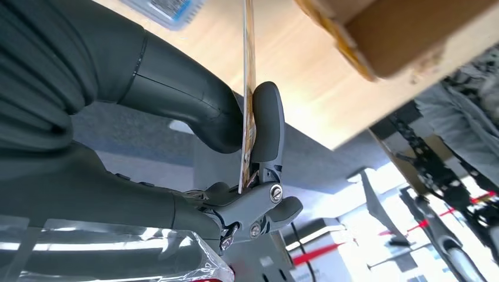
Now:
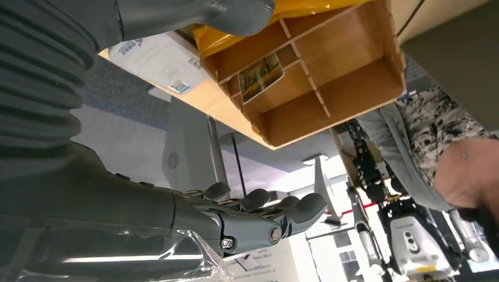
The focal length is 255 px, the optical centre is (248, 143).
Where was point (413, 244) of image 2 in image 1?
out of view
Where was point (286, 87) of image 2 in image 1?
out of view
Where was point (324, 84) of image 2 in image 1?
out of view
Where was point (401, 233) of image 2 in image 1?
out of view
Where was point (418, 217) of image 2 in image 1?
out of view
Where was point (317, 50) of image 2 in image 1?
out of view
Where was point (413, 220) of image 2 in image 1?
out of view
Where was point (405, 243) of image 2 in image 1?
out of view
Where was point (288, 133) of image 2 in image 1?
[416, 36]
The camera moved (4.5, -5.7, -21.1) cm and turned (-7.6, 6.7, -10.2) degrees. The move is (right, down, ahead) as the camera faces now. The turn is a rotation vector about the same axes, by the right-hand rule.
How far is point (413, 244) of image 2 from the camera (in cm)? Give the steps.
Match in image 1: out of view, so can't triangulate
Depth by eye ≈ 159.8 cm
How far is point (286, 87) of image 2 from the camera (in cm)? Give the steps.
Match in image 1: out of view, so can't triangulate
Depth by eye ≈ 36.9 cm
